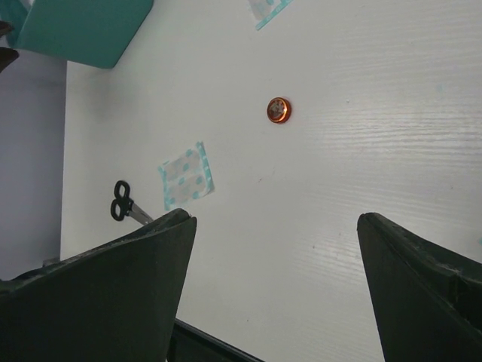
Q1. Left or right of the gripper: the teal-printed bandage packet at (x=186, y=176)?
A1. left

Q2. how far is the small copper disc away from the gripper tips
A2. approx. 19.7 centimetres

Q3. How far does the hand need to go straight ahead to be even with the teal-printed bandage packet at (x=186, y=176)?
A3. approx. 18.5 centimetres

